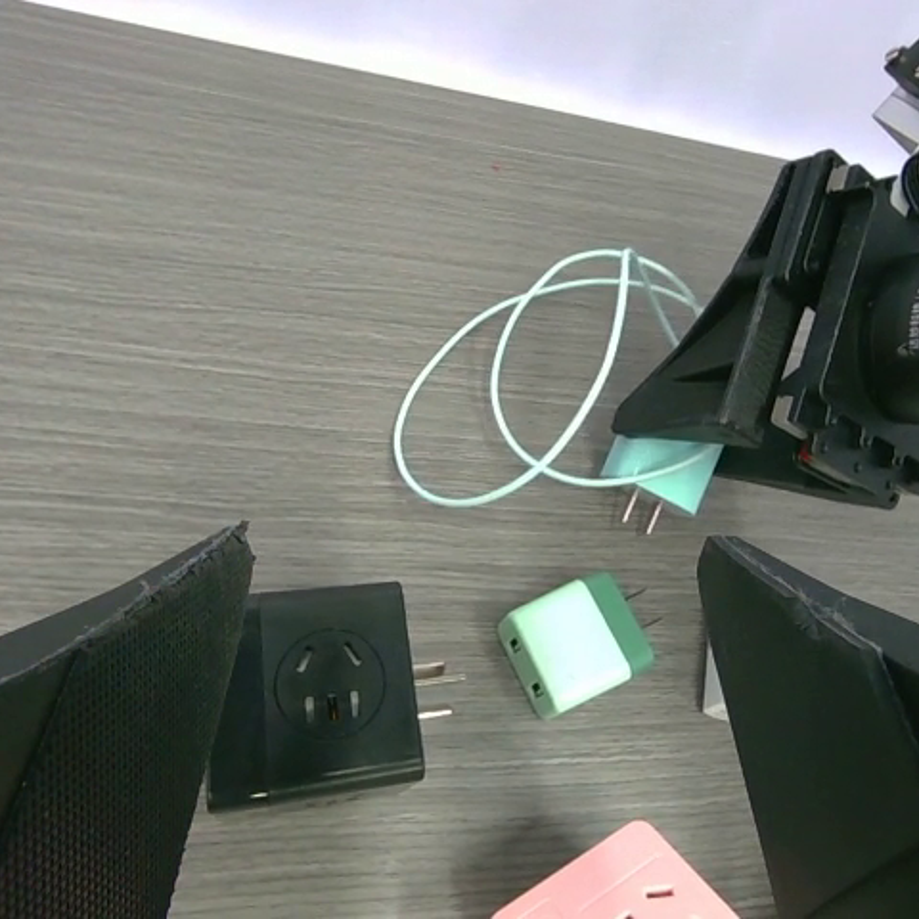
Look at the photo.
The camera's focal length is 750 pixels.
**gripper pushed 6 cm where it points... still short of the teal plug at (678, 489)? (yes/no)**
yes

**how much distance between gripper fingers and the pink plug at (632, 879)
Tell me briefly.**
Around 12.7 cm, I'd say.

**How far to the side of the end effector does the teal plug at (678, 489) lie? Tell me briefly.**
Estimate: 8.0 cm to the right.

